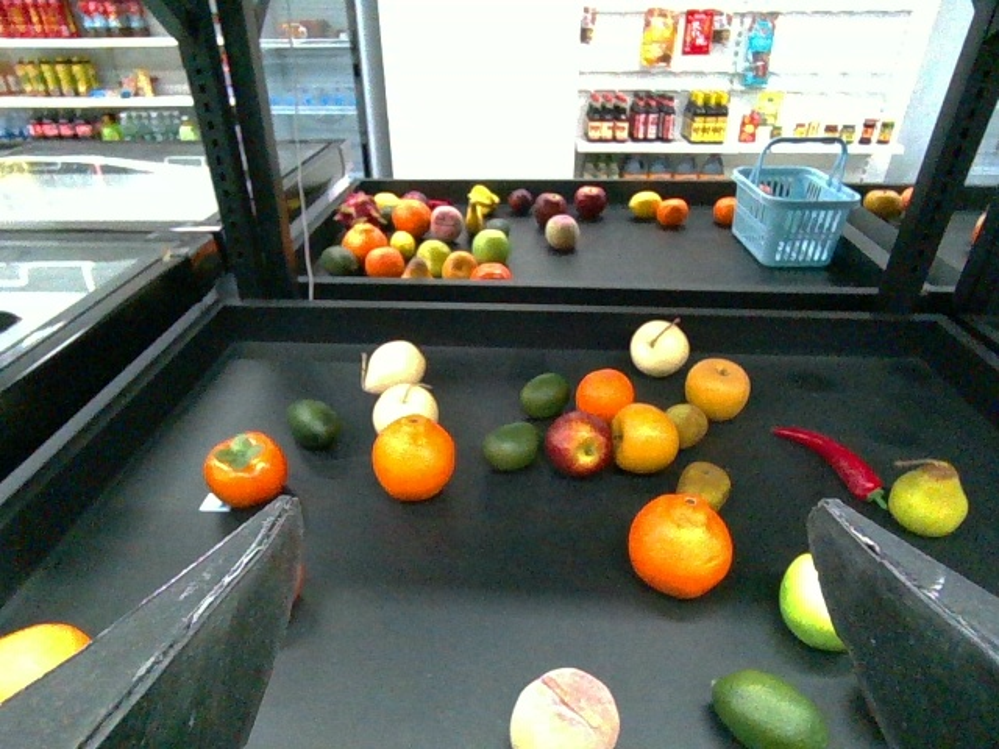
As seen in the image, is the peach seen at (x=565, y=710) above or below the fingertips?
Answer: below
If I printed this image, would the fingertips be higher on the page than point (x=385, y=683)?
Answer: yes
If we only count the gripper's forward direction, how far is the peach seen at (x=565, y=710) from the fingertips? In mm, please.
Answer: 198
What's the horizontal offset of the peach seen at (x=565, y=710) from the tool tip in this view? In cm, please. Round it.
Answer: right 4
